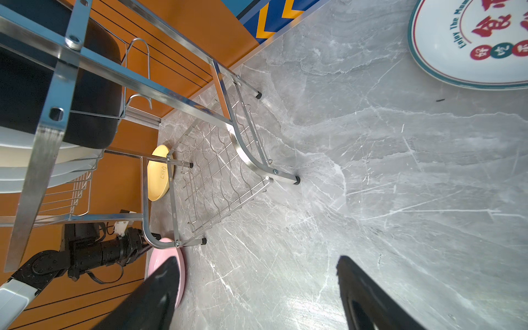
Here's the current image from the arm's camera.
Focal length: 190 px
<question>Are the gripper fingertips closer than 500mm to the lettered white plate @ x=471, y=43? (yes/no)</question>
<answer>Yes</answer>
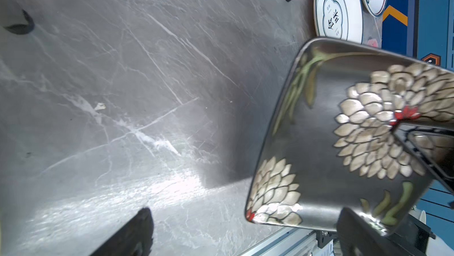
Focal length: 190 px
<question>Are the gripper fingertips closer than 60mm to the black square floral plate @ x=349, y=135? (yes/no)</question>
<answer>No</answer>
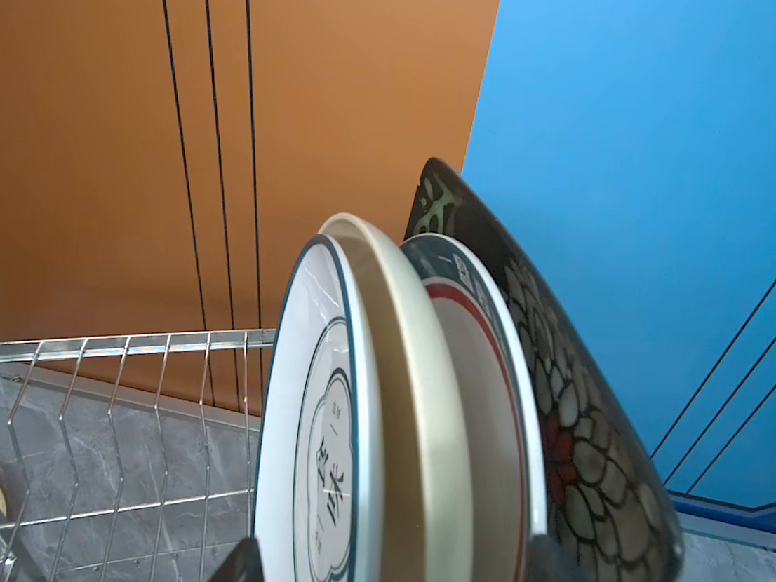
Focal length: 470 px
<question>Are the gripper fingertips closer than 50mm to the white green-rimmed plate @ x=321, y=465? (yes/no)</question>
<answer>No</answer>
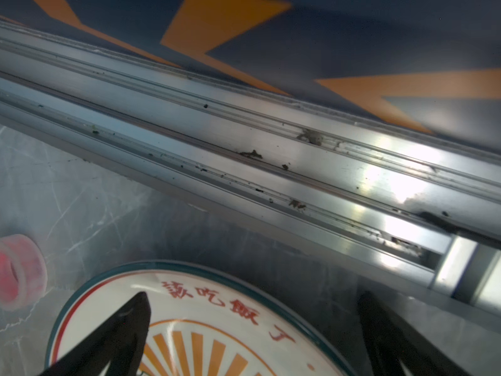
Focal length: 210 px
<question>Are the gripper fingertips closer than 70mm to the sunburst plate @ x=208, y=325? (yes/no)</question>
<answer>Yes</answer>
